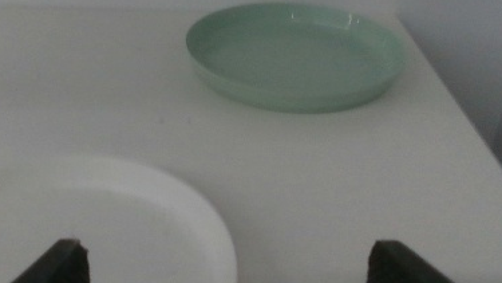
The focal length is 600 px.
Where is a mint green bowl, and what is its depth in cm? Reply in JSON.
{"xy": [299, 58], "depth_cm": 53.5}
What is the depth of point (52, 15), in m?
0.617
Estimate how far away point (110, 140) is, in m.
0.421
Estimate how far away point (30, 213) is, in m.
0.352
